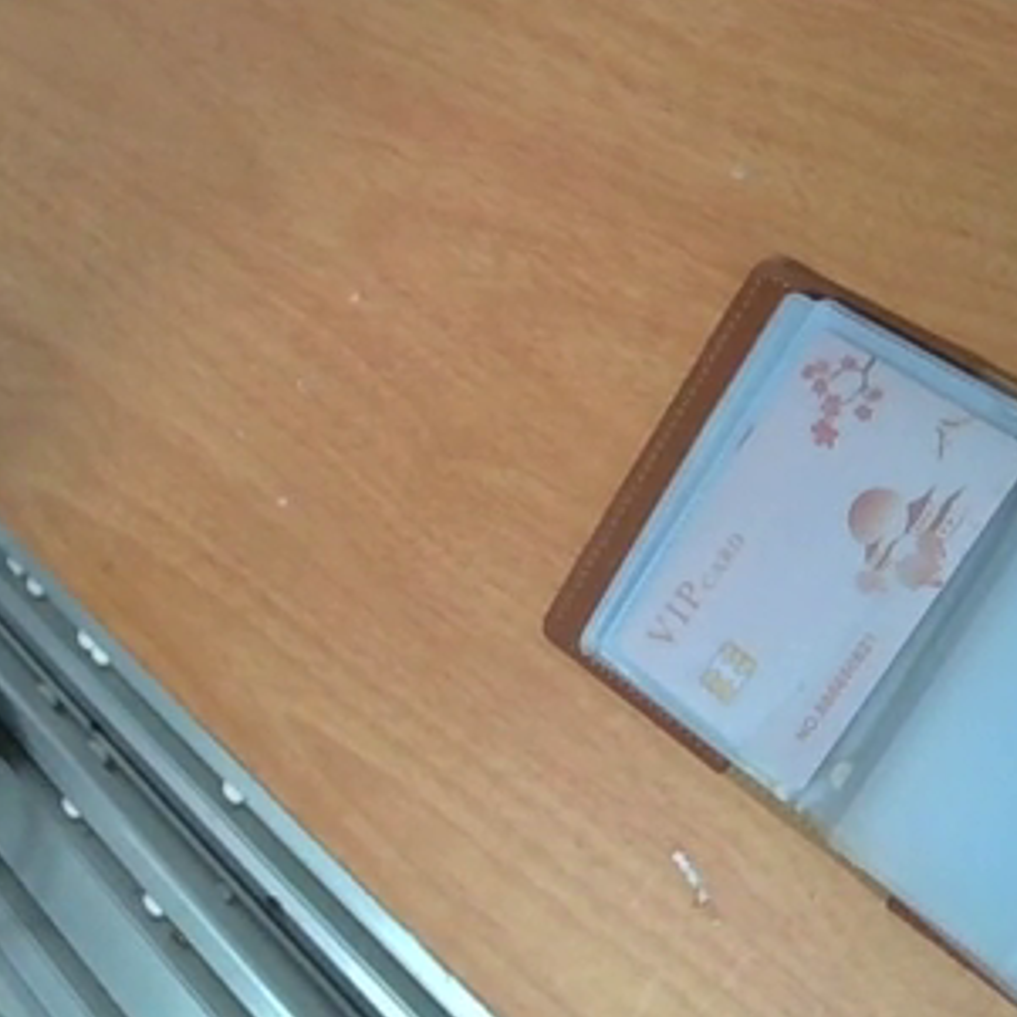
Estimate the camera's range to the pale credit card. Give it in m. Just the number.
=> 0.282
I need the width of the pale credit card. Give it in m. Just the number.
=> 0.056
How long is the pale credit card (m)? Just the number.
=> 0.086
